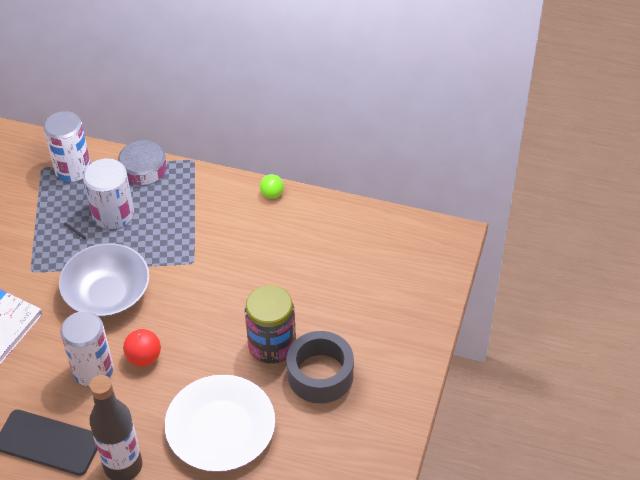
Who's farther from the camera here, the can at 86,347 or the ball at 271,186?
the ball
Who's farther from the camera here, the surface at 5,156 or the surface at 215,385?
the surface at 5,156
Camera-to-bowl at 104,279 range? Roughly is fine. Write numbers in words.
two hundred seventeen centimetres
